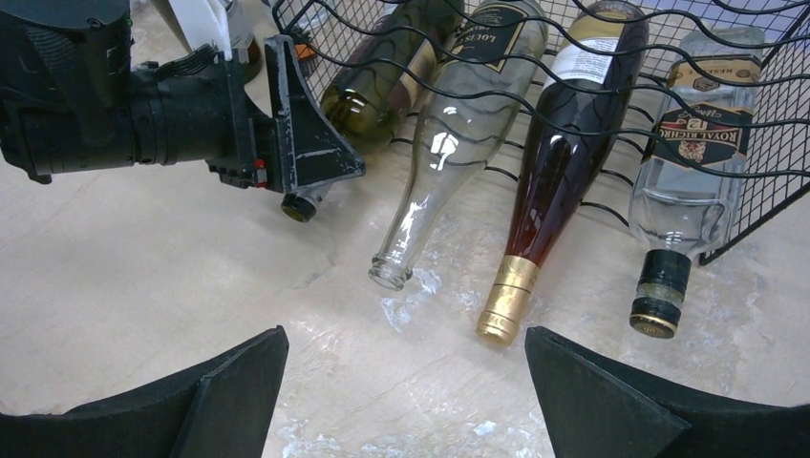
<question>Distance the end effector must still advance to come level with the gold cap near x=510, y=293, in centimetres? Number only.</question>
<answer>10.9</answer>
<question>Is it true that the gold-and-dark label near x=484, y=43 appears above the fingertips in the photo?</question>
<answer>yes</answer>
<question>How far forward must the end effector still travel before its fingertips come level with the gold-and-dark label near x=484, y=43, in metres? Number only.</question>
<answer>0.287</answer>
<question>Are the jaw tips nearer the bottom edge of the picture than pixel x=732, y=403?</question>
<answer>no</answer>
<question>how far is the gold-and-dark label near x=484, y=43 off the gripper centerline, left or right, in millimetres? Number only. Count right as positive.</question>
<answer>+68</answer>
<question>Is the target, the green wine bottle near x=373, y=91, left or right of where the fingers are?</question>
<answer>left</answer>
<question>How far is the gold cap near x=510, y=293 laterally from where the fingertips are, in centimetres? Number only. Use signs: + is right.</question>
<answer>+7.5</answer>
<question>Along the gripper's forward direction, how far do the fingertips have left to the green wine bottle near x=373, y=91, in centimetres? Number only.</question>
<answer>26.7</answer>
